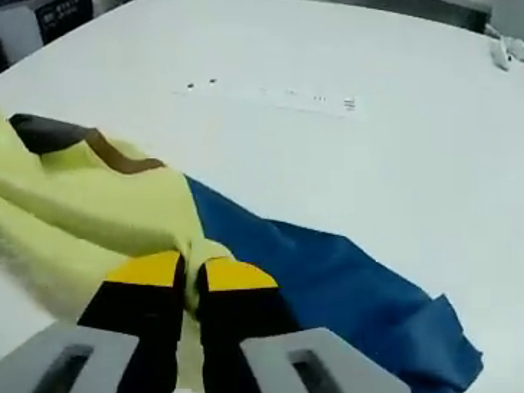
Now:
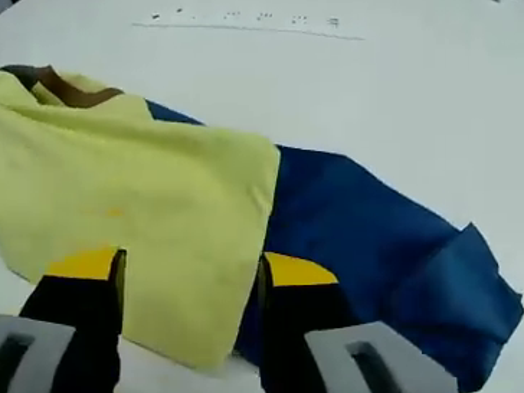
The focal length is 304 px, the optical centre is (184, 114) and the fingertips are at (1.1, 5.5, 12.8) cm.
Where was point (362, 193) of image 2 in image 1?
[352, 267]
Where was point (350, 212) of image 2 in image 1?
[341, 283]
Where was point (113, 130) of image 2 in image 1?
[151, 196]
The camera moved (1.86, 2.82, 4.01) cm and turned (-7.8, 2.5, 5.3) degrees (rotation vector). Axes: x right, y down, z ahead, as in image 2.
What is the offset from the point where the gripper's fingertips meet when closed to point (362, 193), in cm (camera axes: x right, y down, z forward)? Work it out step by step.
Same point in image 1: (352, 267)
Lens distortion: too large to triangulate
Estimated depth ≈ 15.5 cm
Right of the camera ≈ 10.6 cm
Down from the camera ≈ 4.7 cm
Offset = (right, down, depth) - fingertips = (10.6, 4.7, 15.5) - (1.1, 5.5, 12.8) = (9.5, -0.8, 2.7) cm
Is that point where the fingertips would close? no
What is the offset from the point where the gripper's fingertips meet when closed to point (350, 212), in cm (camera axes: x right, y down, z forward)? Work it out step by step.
Same point in image 1: (341, 283)
Lens distortion: too large to triangulate
Estimated depth ≈ 14.9 cm
Right of the camera ≈ 9.5 cm
Down from the camera ≈ 5.6 cm
Offset = (right, down, depth) - fingertips = (9.5, 5.6, 14.9) - (1.1, 5.5, 12.8) = (8.4, 0.1, 2.1) cm
Is that point where the fingertips would close? no
